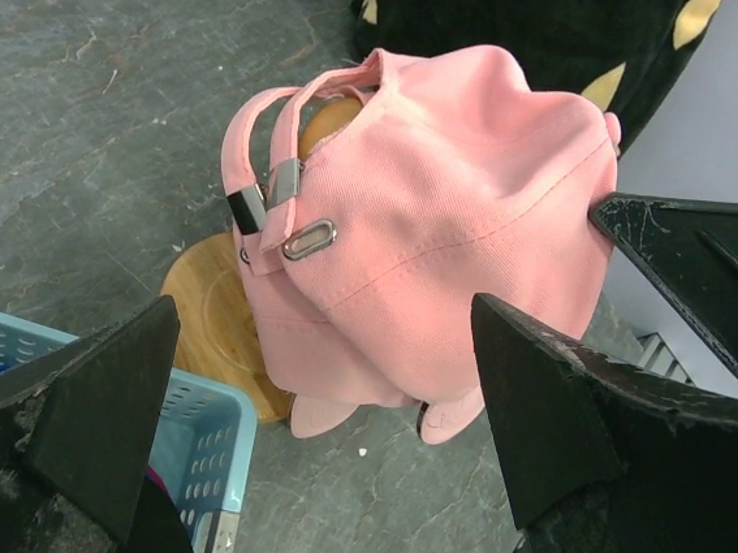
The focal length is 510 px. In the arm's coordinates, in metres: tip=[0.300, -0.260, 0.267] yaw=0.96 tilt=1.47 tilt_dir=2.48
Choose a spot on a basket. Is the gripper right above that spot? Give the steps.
Basket: pixel (201, 454)
Going straight down, the gripper lands at: (147, 453)
Gap right in the picture ≈ 0.029 m
Gap up in the picture ≈ -0.003 m
Picture right, in the arm's axes = (cos(yaw), sin(yaw)) = (cos(0.96), sin(0.96)) = (0.574, 0.819)
Picture up, in the arm's axes = (-sin(yaw), cos(yaw)) = (-0.819, 0.574)
Move = gap right · picture right + gap up · picture up = 0.029 · (0.574, 0.819) + (-0.003) · (-0.819, 0.574) = (0.019, 0.022) m
Goal = tip + move = (0.300, -0.260) + (0.019, 0.022) = (0.319, -0.238) m
Distance to move = √(0.019² + 0.022²) = 0.029 m
Lined up (within 0.02 m)? 0.029 ≥ 0.02, so no
